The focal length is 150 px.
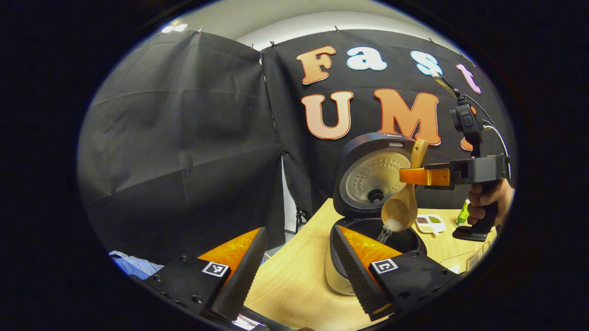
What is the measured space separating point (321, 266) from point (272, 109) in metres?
1.07

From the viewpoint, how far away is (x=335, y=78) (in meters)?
0.67

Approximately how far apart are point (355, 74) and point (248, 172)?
875 mm

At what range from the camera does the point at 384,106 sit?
559 mm

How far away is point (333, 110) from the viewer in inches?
29.63

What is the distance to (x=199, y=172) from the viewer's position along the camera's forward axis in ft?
1.78

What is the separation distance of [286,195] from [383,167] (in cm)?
96.2

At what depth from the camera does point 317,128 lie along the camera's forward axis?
2.790 ft

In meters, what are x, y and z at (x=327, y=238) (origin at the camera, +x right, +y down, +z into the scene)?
(0.126, 0.295, 0.482)

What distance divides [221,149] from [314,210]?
903 millimetres

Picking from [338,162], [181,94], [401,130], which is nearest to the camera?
[338,162]

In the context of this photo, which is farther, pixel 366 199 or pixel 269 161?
pixel 269 161

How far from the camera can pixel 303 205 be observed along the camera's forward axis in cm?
115.6

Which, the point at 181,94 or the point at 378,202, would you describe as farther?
the point at 181,94

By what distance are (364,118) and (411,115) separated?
26.0cm

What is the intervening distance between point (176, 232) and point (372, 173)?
77.6 cm

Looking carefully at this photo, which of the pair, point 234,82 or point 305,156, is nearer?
point 234,82

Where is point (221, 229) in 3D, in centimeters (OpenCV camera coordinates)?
(-38.1, 36.3, 64.8)

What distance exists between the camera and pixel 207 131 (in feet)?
1.88

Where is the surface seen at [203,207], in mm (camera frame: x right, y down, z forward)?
(-414, 203, 562)

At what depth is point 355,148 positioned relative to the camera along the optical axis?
0.25 metres

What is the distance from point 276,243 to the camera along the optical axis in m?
1.15

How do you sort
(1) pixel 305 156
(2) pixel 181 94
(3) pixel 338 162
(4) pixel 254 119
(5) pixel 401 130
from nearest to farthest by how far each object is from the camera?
(3) pixel 338 162 → (2) pixel 181 94 → (5) pixel 401 130 → (4) pixel 254 119 → (1) pixel 305 156
